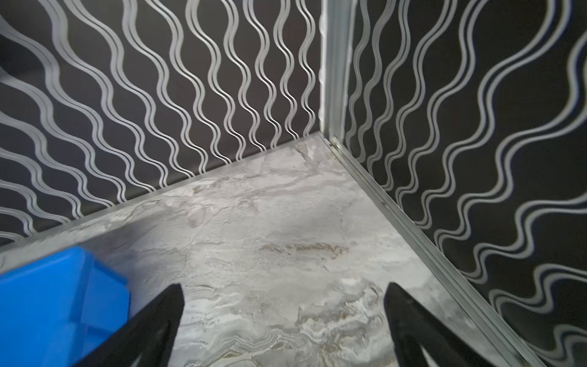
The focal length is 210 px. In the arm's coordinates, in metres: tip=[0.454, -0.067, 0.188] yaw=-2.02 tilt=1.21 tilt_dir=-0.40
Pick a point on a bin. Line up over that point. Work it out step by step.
Bin: at (47, 295)
Going straight down, the gripper lands at: (302, 343)
Error right in the picture ≈ -0.234 m
Error up in the picture ≈ 0.030 m
Picture right, in the arm's axes = (cos(yaw), sin(yaw)) = (cos(-2.02), sin(-2.02)) = (-0.434, -0.901)
Picture up, in the arm's axes = (-sin(yaw), cos(yaw)) = (0.901, -0.434)
Move = error right * picture right + error up * picture up = -0.234 * (-0.434, -0.901) + 0.030 * (0.901, -0.434) = (0.129, 0.198) m
Goal = tip + move = (0.454, -0.067) + (0.129, 0.198) = (0.583, 0.131) m
Distance to move = sqrt(0.129^2 + 0.198^2) = 0.236 m
Already lined up (within 0.02 m)? 0.236 >= 0.02, so no
